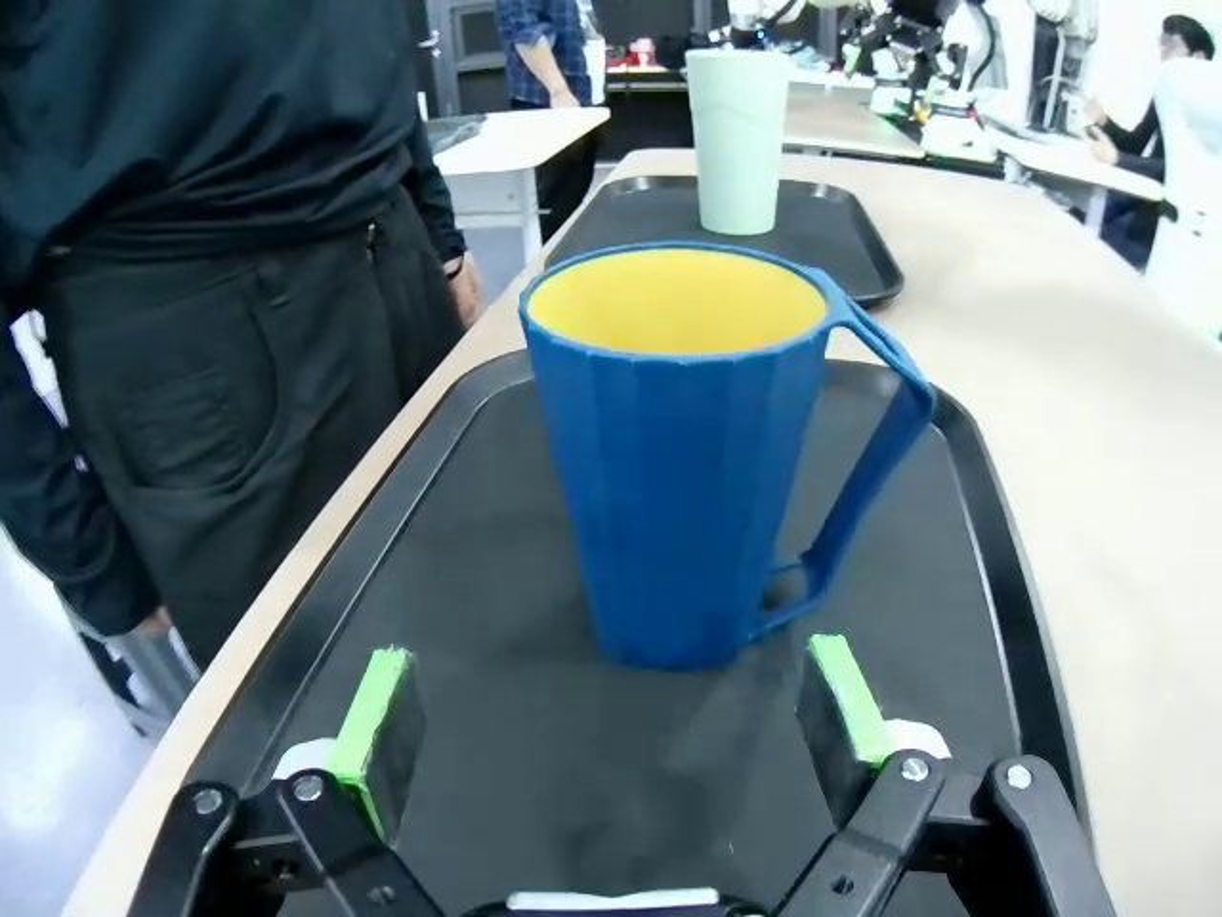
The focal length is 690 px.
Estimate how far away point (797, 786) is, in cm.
18.1
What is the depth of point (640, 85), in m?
3.632
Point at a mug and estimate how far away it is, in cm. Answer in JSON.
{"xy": [697, 449], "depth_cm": 15.7}
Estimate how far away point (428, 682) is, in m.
0.216
